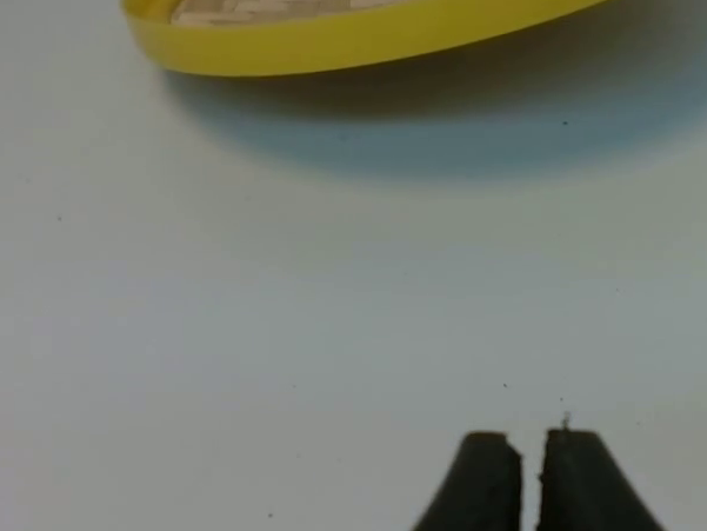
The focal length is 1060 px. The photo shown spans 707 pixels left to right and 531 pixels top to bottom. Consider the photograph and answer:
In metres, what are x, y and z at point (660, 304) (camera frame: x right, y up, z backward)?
(0.095, -0.012, -0.320)

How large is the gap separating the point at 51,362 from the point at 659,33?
270mm

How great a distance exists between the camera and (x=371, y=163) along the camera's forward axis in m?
0.393

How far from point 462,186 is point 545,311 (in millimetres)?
70

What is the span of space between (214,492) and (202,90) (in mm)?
202

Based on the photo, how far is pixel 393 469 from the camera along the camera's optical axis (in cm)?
28.9

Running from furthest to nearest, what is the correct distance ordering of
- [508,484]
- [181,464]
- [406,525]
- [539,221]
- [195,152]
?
1. [195,152]
2. [539,221]
3. [181,464]
4. [406,525]
5. [508,484]

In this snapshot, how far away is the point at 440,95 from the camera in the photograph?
1.376 feet

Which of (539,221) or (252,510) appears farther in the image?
(539,221)

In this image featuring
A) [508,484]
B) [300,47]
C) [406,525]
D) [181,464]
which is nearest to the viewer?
[508,484]

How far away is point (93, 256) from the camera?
0.374 m

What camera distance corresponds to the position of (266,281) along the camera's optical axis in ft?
1.156

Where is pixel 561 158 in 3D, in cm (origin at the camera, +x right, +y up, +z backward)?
(7.5, 3.9, -38.0)

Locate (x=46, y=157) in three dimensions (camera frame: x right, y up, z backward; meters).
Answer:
(-0.114, 0.041, -0.421)

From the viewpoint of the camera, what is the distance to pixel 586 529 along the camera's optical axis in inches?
3.54

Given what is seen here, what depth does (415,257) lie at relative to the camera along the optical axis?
35.1 centimetres

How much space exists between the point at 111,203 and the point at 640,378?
20.0 cm

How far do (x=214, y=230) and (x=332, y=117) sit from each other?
0.240ft

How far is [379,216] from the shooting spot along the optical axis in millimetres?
370

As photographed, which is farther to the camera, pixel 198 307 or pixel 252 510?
pixel 198 307

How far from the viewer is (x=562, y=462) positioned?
0.106 m

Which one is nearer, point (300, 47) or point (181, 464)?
point (181, 464)

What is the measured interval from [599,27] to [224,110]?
161mm
